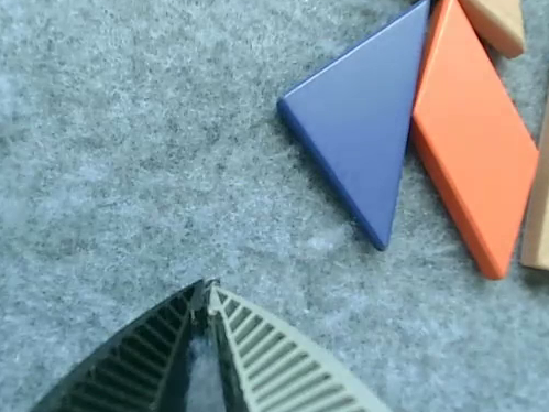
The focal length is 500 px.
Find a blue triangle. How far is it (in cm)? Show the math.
Position in the image: (363, 139)
Edges: (277, 102), (410, 125)
Size in pixels = √((410 - 277)² + (125 - 102)²) = 135 px
Real size ≈ 3.4 cm
Distance from the camera = focal length × real size / size in pixels = 500 × 3.4 / 135 = 12.6 cm
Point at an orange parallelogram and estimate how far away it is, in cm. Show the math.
Position in the image: (473, 139)
Edges: (423, 163), (517, 113)
Size in pixels = √((517 - 423)² + (163 - 113)²) = 106 px
Real size ≈ 2.7 cm
Distance from the camera = focal length × real size / size in pixels = 500 × 2.7 / 106 = 12.7 cm
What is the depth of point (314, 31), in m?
0.133
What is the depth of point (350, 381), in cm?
8.8
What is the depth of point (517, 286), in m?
0.135
